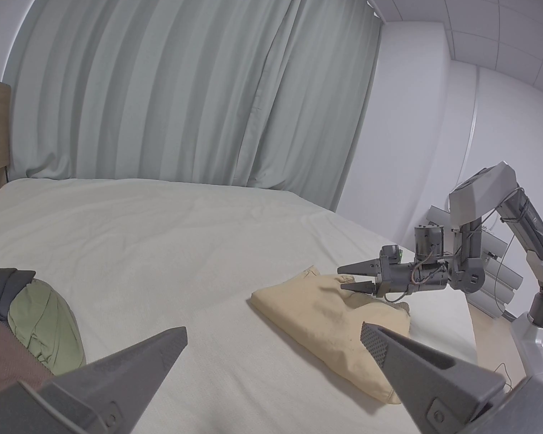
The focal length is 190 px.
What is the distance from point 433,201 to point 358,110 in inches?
54.84

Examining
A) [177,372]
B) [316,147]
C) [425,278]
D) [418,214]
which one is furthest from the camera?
[418,214]

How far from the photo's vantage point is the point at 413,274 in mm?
278

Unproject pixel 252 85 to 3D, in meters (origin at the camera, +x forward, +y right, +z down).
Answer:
(1.113, -0.126, -0.887)

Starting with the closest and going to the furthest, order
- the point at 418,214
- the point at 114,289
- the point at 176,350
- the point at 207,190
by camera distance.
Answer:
the point at 176,350, the point at 114,289, the point at 207,190, the point at 418,214

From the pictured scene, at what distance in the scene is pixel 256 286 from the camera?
339 mm

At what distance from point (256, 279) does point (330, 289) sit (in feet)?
0.482

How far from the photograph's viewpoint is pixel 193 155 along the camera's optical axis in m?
1.069

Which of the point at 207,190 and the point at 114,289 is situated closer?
the point at 114,289

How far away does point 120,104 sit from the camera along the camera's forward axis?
2.297ft

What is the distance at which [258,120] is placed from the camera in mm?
1213

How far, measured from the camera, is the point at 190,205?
69.0 cm

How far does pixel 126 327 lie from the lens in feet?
0.586

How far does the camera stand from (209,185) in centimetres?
114.3

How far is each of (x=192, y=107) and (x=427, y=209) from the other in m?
2.563

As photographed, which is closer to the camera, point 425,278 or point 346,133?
point 425,278

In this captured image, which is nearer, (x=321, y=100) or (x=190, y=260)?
(x=190, y=260)

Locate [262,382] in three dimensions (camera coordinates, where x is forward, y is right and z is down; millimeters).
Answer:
(169, -10, 195)

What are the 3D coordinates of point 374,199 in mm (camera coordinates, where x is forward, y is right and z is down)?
(1974, 1166, -212)

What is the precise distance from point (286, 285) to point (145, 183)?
887mm

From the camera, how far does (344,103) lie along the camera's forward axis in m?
1.650

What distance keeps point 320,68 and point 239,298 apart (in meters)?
1.795

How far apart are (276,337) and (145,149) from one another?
111.6 centimetres
